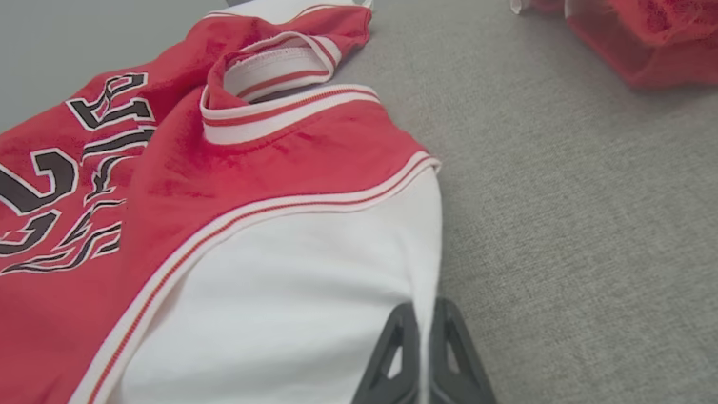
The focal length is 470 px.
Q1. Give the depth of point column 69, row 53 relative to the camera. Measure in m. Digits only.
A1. 0.645

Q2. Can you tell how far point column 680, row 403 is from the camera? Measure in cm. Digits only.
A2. 9.6

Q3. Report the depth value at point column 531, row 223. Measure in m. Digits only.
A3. 0.146

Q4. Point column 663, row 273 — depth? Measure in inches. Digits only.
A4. 4.6

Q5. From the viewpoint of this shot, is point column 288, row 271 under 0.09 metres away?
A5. No

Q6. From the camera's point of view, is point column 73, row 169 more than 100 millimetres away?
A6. Yes

